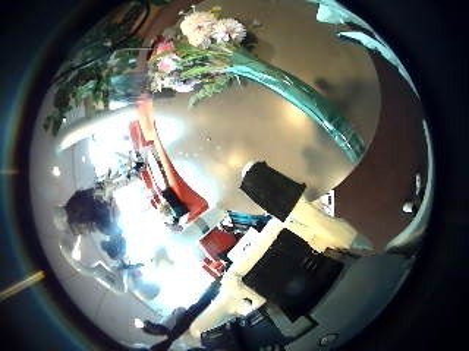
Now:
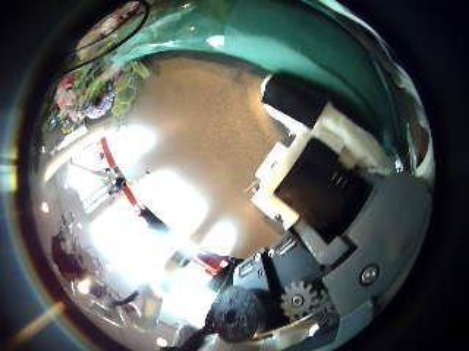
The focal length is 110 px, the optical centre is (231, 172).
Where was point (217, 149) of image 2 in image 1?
[272, 124]
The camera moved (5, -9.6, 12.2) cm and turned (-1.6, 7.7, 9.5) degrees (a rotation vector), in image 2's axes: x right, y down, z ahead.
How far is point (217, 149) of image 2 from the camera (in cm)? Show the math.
Same point in image 1: (272, 124)
Lens distortion: too large to triangulate
Estimated depth ≈ 9.0 cm
